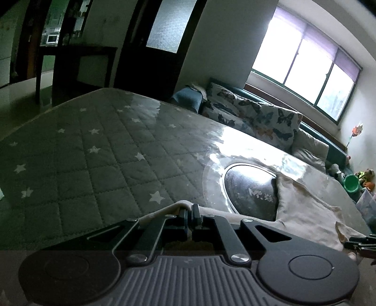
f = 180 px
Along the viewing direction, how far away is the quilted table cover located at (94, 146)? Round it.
0.3m
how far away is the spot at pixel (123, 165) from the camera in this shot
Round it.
0.3m
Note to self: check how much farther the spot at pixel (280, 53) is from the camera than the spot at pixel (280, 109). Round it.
0.3m
